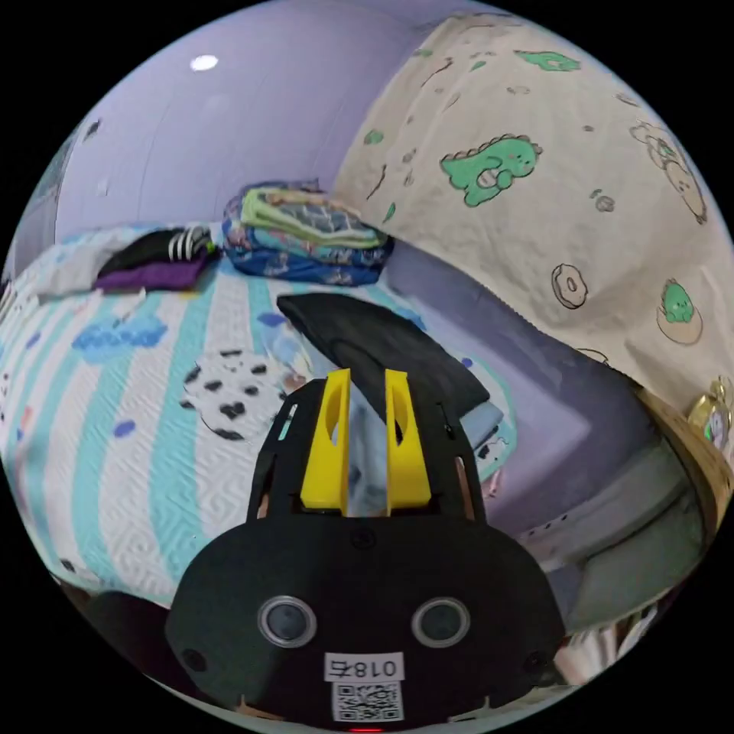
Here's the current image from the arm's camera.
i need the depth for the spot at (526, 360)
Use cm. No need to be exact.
48
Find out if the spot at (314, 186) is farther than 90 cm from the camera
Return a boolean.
True
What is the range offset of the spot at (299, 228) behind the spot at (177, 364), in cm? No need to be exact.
31
